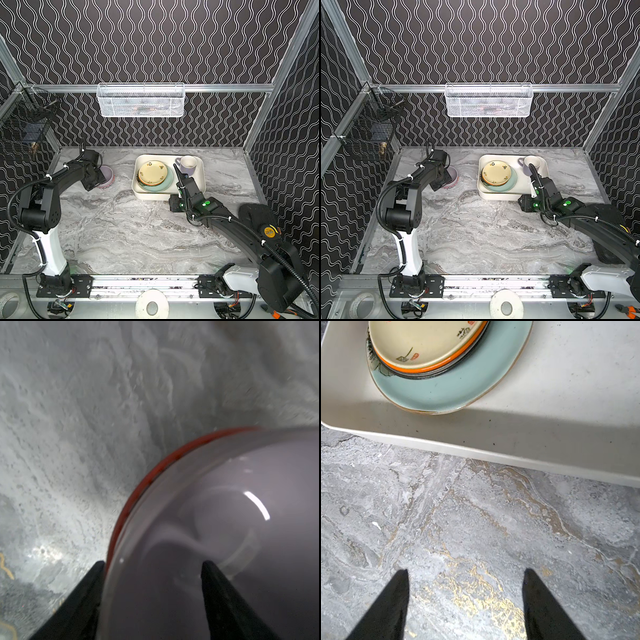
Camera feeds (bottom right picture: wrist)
Getting the fingertips onto the orange plate near (428, 369) requires moving 3.4 centimeters left, 5.9 centimeters up and 17.3 centimeters forward.
Looking down the gripper's axis, the fingertips are behind the wider mint plate near (467, 381) by 18.1 centimeters.
To center the wider mint plate near (467, 381) on the tool axis, the gripper moves 0.6 centimeters right and 4.7 centimeters up.
